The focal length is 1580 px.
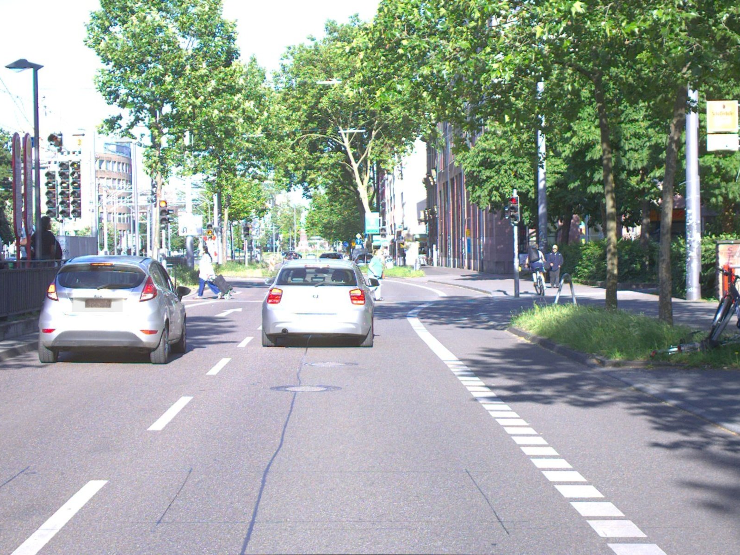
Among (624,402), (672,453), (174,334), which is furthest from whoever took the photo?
(174,334)

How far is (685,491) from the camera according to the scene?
1041 cm

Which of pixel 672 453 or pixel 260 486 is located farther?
pixel 672 453

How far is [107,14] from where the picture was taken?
56.0 m

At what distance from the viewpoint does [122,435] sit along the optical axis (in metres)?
13.4

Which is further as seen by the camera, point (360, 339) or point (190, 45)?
point (190, 45)

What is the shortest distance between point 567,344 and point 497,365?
319 cm

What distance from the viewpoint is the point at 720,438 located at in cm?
1365

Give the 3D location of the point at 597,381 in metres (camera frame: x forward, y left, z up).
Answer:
(19.43, -2.78, -1.26)

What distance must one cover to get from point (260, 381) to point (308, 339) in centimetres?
598

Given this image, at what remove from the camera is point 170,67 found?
56.4 meters

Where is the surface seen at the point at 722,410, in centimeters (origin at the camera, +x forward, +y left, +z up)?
(1548, -343, -128)

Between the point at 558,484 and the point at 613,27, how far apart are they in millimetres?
16916

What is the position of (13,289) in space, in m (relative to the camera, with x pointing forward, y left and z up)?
(24.17, 5.45, -0.18)

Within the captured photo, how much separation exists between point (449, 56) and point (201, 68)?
30041 mm

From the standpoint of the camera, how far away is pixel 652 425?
1454cm

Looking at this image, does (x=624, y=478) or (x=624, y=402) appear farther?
(x=624, y=402)

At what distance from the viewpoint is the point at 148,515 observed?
30.8 ft

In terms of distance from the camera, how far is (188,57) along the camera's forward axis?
177ft

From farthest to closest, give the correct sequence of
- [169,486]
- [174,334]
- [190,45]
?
[190,45], [174,334], [169,486]

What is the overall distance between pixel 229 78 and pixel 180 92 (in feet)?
8.68

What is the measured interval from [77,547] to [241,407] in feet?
24.7

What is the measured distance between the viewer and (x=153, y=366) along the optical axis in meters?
21.2
